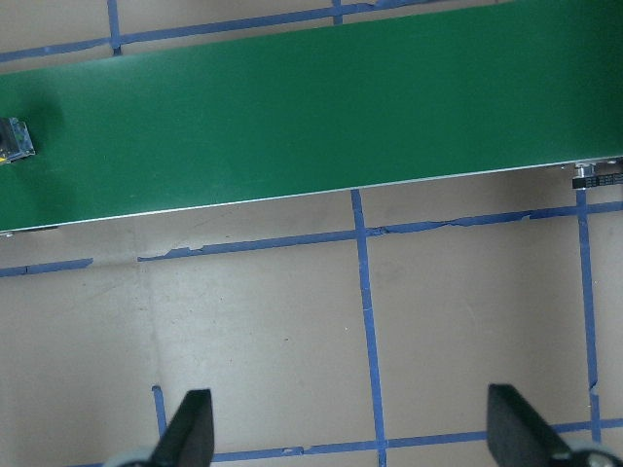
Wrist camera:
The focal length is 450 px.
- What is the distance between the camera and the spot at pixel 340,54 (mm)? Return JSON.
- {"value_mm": 415}
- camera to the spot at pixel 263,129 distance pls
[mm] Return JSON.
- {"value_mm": 422}
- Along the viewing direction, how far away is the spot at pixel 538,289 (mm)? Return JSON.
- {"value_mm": 492}
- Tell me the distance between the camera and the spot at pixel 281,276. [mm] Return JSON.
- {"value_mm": 502}
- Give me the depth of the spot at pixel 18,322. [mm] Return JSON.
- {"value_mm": 517}
